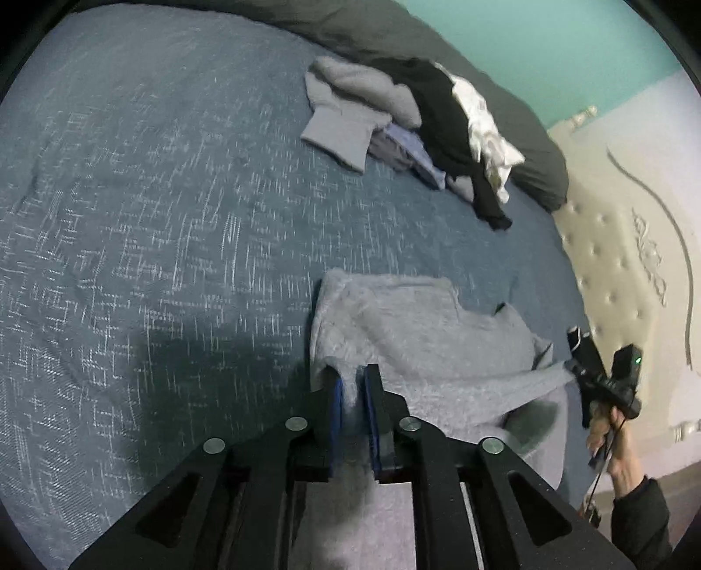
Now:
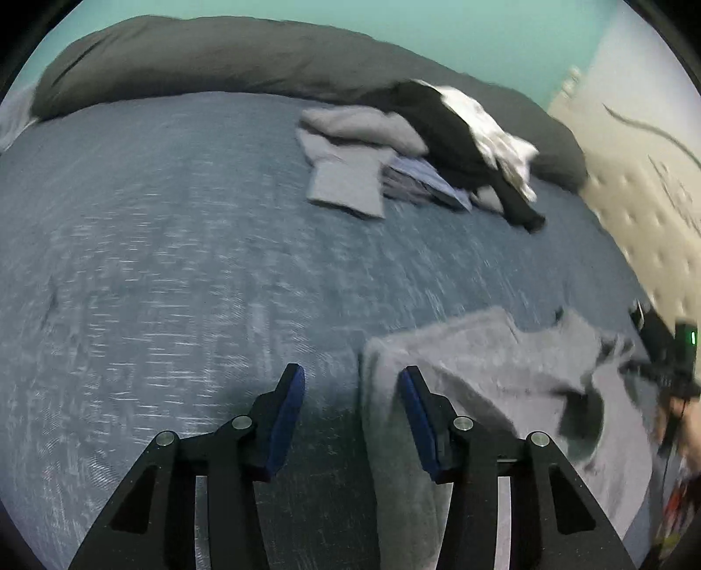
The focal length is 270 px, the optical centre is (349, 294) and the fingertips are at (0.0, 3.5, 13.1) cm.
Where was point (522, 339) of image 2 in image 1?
[462, 315]
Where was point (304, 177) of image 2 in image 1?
[302, 116]
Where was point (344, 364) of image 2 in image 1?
[300, 287]
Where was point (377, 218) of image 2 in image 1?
[357, 171]
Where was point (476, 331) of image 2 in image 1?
[422, 292]
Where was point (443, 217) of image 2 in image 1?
[417, 188]
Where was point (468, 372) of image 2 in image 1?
[409, 326]
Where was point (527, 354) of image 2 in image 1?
[464, 329]
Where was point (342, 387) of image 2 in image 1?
[295, 307]
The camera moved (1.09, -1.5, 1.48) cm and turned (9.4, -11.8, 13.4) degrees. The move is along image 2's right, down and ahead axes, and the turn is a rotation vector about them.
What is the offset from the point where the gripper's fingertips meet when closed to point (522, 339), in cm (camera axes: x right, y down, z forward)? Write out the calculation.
Match in image 1: (462, 315)
Lens distortion: too large to triangulate
Estimated depth: about 20.9 cm
Right of the camera: about 16.0 cm
Down from the camera: about 4.1 cm
From the fingertips = (right, down, depth) - fingertips = (16.0, 4.1, 20.9) - (0.0, 3.5, 13.1) = (16.0, 0.6, 7.8) cm
Is that point where the fingertips would close? no
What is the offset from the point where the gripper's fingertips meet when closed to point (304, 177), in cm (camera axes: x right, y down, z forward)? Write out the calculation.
Match in image 1: (302, 116)
Lens distortion: too large to triangulate
Estimated depth: about 26.4 cm
Right of the camera: about -4.8 cm
Down from the camera: about -12.4 cm
From the fingertips = (right, down, depth) - fingertips = (-4.8, -12.4, 26.4) - (0.0, 3.5, 13.1) = (-4.8, -15.9, 13.3) cm
Is that point where the fingertips would close? no
